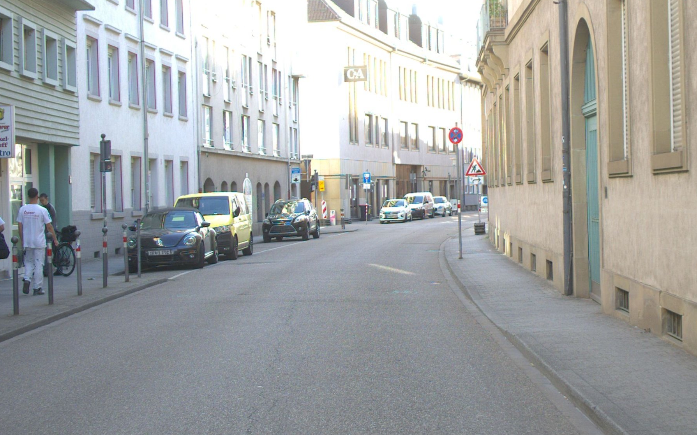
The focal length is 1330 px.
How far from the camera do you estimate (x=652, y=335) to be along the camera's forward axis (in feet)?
44.3

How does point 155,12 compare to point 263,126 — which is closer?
point 155,12

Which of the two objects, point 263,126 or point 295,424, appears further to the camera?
point 263,126

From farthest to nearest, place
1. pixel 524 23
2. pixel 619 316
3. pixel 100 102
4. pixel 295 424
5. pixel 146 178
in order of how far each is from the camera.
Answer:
pixel 146 178 → pixel 100 102 → pixel 524 23 → pixel 619 316 → pixel 295 424

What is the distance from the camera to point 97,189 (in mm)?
34974

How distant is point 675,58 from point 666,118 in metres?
0.59

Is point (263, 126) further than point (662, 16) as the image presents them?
Yes

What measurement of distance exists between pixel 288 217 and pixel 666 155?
40162 mm

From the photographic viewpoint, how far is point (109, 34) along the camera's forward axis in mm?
36375

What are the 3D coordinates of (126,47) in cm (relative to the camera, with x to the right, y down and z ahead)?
(-641, -488, 3862)

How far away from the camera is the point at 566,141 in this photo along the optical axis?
2095 cm

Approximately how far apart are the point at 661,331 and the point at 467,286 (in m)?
9.74

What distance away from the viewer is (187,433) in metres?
8.74

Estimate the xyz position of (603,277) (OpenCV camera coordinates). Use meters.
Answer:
(3.72, 0.87, 19.45)

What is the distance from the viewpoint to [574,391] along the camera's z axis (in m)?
10.4

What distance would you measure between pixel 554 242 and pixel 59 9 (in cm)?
1361

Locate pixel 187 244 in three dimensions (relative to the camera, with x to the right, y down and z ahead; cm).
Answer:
(-373, 62, 3111)

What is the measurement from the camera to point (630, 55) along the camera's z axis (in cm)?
1597

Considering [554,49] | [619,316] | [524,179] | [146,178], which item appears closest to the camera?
[619,316]

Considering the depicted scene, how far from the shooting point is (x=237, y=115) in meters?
54.4

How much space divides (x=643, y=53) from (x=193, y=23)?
34.3 meters

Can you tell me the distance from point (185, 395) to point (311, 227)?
139 feet

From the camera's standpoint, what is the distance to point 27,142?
2565 cm
